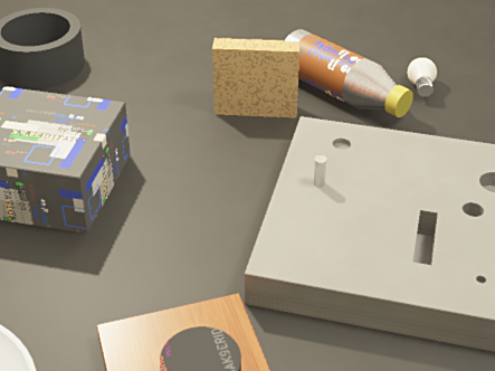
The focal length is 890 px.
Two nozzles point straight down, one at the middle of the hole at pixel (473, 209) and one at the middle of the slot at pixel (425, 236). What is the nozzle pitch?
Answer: 56 mm
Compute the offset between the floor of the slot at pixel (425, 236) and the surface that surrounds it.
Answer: 27 mm
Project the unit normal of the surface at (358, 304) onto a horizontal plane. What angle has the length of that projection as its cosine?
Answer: 0°
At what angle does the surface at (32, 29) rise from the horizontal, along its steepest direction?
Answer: 90°
